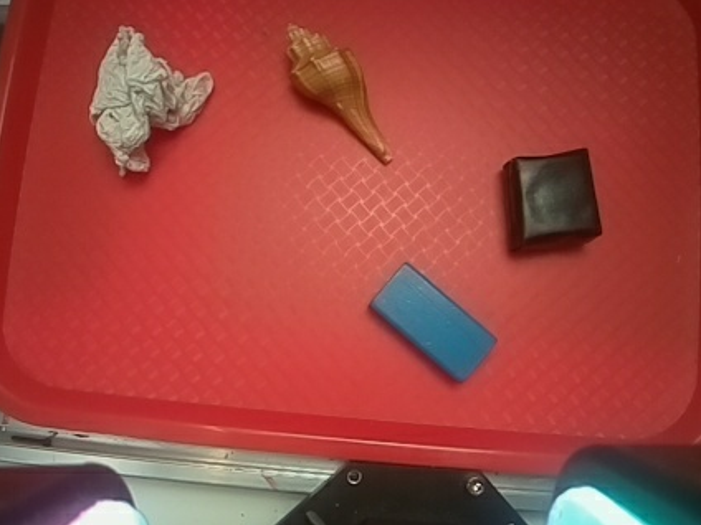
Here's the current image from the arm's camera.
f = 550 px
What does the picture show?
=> A red tray seen from above holds a crumpled whitish piece of material, a spiral shell, a dark square block and a blue rectangular block.
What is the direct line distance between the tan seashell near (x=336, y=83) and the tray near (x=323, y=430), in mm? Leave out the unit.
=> 183
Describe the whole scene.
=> A red tray with a textured base fills most of the view, with four separate items spread across it: a crumpled pale wad, a tan spiral shell, a dark square block and a blue rectangular block. Dark parts of the gripper show along the bottom edge, in front of a pale surface with a metallic strip.
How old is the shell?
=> I can't tell its age from the photo.
